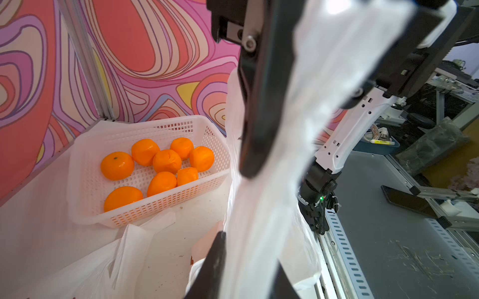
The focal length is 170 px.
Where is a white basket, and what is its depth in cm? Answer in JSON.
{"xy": [88, 188], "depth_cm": 35.8}
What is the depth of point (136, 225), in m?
0.387
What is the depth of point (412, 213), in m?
0.561
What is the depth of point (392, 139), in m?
0.785
